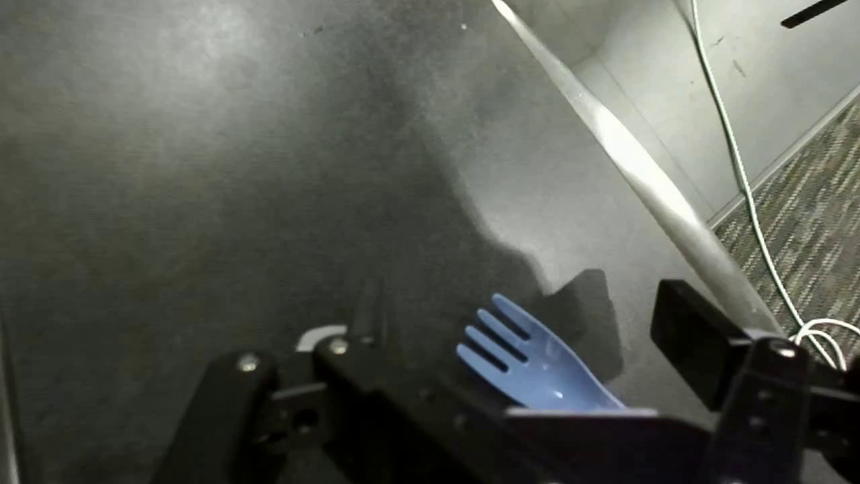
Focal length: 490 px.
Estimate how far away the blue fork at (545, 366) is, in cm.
17.2
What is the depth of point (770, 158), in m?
1.171
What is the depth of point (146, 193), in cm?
15.7
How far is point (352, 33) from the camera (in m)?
0.170
